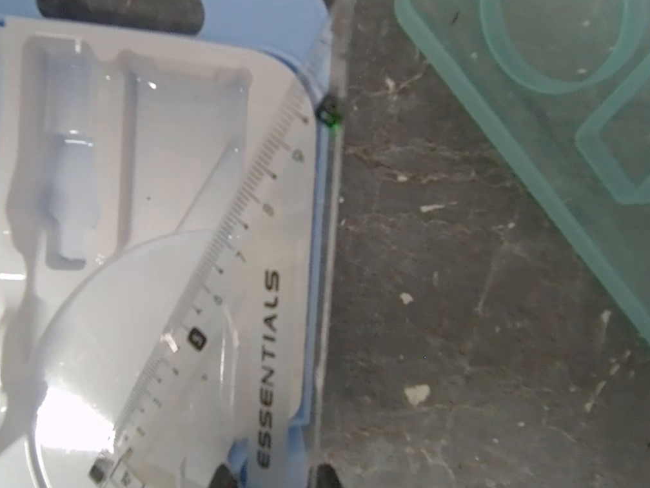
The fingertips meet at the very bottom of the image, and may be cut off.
What's the left-right and up-down distance between where the gripper is pointing and the ruler?
1.2 cm to the left, 2.2 cm up
How far does the camera sit from the ruler?
10.3 cm
